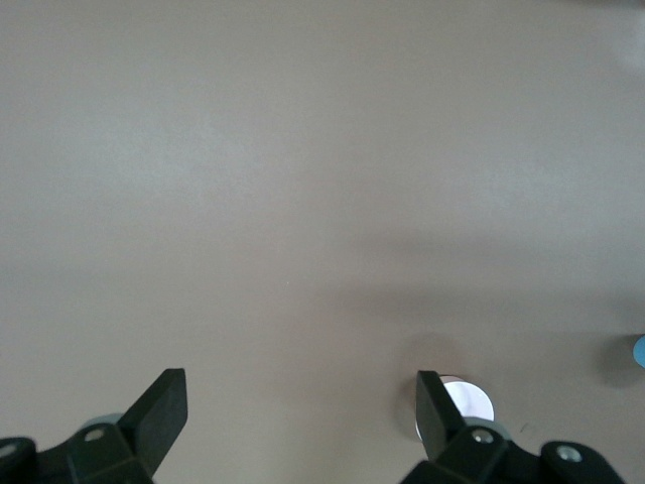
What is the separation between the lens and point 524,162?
0.588 metres

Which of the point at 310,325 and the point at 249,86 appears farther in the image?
the point at 310,325

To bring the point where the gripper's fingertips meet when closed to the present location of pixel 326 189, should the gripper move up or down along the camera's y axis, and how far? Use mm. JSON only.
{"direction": "up", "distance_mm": 147}

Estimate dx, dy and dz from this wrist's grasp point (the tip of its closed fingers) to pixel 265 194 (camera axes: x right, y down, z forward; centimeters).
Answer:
(-7.9, -14.0, 41.5)

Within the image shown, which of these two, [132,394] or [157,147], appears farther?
[132,394]

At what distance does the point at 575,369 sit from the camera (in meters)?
0.630

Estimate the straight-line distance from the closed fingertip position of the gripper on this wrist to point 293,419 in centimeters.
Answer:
50.8

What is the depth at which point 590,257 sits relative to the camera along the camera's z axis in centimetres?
60.9

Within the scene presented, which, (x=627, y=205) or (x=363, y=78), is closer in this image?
(x=363, y=78)

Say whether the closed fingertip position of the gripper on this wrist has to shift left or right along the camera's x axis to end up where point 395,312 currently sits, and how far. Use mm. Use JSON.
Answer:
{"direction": "right", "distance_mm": 119}

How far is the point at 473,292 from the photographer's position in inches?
23.96

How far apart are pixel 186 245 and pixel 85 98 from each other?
0.830ft

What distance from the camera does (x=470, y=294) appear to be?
0.609 metres

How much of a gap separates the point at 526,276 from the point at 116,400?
2.205 feet

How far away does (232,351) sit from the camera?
60.5 cm

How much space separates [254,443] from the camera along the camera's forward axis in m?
0.625

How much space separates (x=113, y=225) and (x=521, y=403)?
2.297 feet

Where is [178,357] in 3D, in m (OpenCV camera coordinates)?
(-0.228, 0.172, 0.604)

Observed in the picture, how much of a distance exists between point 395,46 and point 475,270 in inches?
13.94

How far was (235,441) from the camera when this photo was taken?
0.623 meters

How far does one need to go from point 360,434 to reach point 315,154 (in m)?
0.447

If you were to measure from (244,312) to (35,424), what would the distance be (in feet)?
1.227

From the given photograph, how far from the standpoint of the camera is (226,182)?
576mm

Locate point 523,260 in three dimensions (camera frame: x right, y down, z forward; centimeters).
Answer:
(30.8, 2.2, 60.6)

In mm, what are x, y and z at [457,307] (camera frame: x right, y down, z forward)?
(206, 95, 610)
